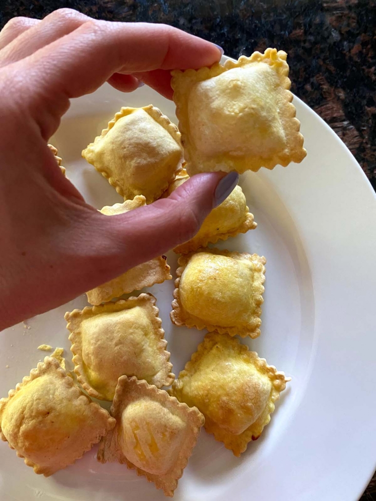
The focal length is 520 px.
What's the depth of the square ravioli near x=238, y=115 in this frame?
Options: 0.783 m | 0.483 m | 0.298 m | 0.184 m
0.184 m
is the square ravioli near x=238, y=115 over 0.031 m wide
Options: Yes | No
Yes
